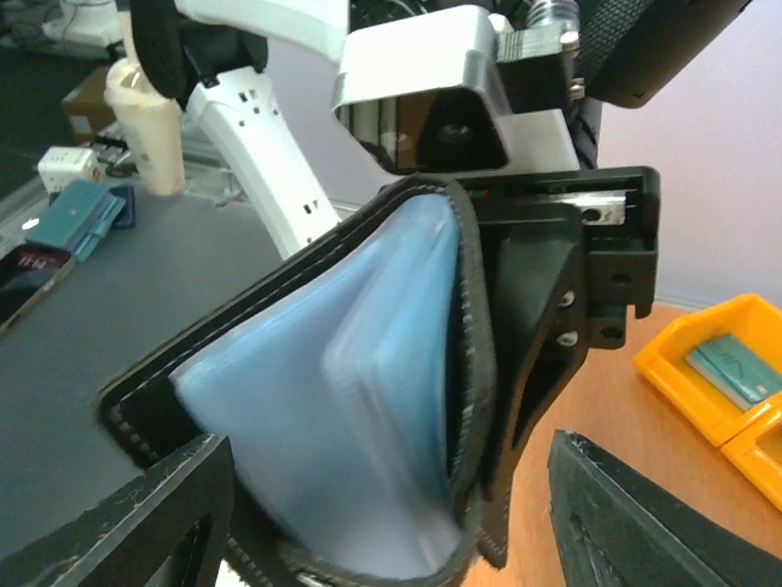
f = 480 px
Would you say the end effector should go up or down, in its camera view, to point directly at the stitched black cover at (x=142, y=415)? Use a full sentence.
In the wrist camera frame, the gripper points at the stitched black cover at (x=142, y=415) by going up.
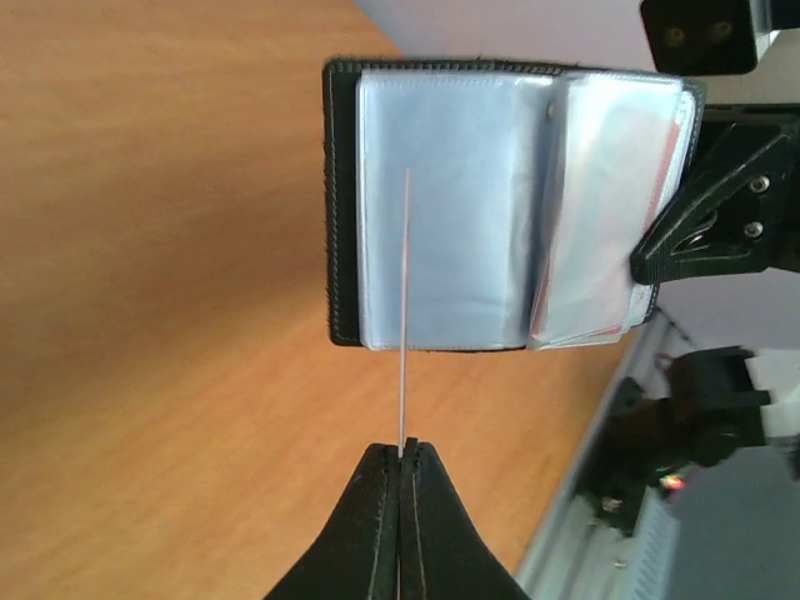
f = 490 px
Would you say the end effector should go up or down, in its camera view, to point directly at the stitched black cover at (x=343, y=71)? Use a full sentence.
In the wrist camera frame, the gripper points at the stitched black cover at (x=343, y=71) by going up.
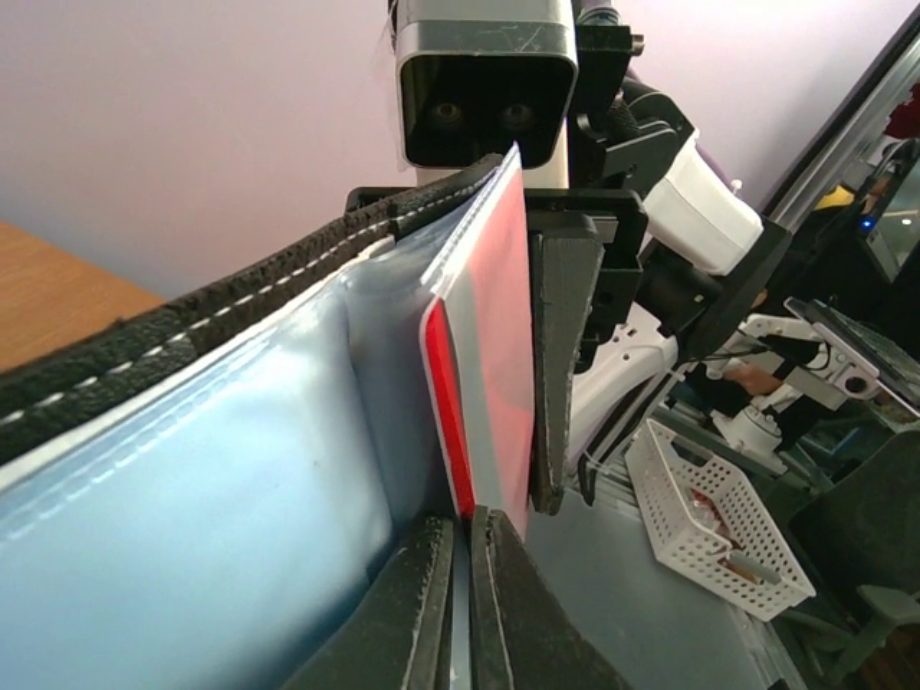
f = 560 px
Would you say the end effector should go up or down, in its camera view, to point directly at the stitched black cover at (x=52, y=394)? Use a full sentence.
In the wrist camera frame, the gripper points at the stitched black cover at (x=52, y=394) by going up.
